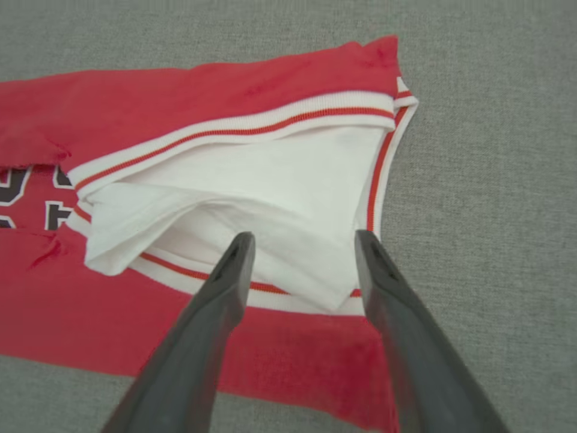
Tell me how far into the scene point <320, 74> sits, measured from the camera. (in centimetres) Around 14.3 centimetres.
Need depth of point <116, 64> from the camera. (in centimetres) 18.7 centimetres or so.
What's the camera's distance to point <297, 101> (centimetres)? I'd say 13.9 centimetres.
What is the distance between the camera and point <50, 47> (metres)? Close to 0.198 metres.
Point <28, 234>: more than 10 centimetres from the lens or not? yes
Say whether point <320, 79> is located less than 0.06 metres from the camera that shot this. no
